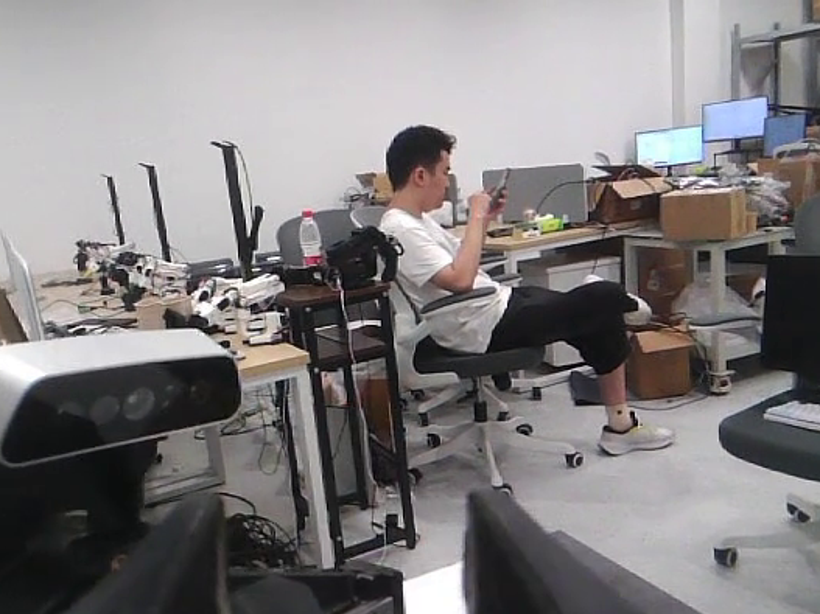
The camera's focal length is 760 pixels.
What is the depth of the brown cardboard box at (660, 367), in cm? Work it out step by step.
Actual size ≈ 28.4 cm
Edges: (660, 331), (660, 397)
Size in pixels = 397 - 331 = 66 px
Depth = focal length · actual size / size in pixels = 760 · 28.4 / 66 = 327.0 cm
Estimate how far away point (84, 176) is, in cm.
426.3
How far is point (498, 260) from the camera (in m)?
3.45
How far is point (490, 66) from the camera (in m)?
5.01
